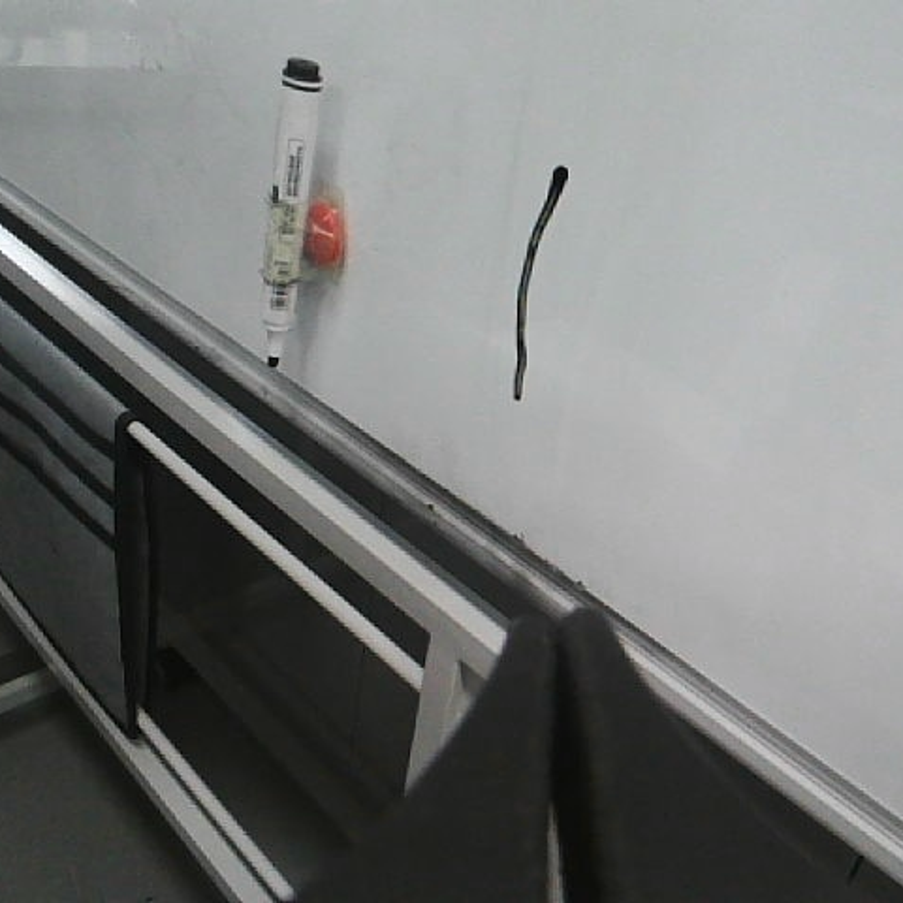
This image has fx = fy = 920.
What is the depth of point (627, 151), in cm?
29.0
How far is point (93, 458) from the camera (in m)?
0.631
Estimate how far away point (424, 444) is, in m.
0.393
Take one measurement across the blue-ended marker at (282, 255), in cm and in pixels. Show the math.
Real size ≈ 13.4 cm
Endpoints: (271, 366), (304, 61)
Size in the image = sqrt((304 - 271)^2 + (366 - 61)^2) = 307 px
